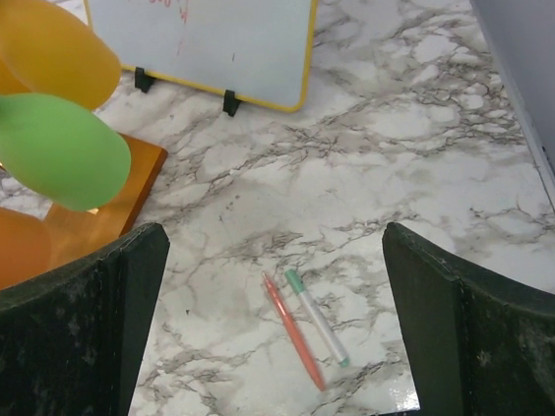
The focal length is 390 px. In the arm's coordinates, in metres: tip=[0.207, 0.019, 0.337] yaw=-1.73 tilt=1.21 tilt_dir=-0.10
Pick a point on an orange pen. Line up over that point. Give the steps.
Orange pen: pixel (291, 327)
Spot straight below the gripper: (329, 289)
Offset right in the picture ≈ -0.045 m
Offset up in the picture ≈ -0.044 m
Picture right, in the arm's axes = (cos(yaw), sin(yaw)) = (cos(-1.73), sin(-1.73)) = (-0.159, -0.987)
Picture up, in the arm's axes = (-sin(yaw), cos(yaw)) = (0.987, -0.159)
Move = offset right × picture right + offset up × picture up = -0.045 × (-0.159, -0.987) + (-0.044) × (0.987, -0.159) = (-0.036, 0.051) m
Target = tip + move = (0.207, 0.019) + (-0.036, 0.051) = (0.171, 0.070) m
Distance to move = √((-0.036)² + 0.051²) = 0.062 m
Lined up before moving (within 0.02 m)? 0.062 ≥ 0.02, so no
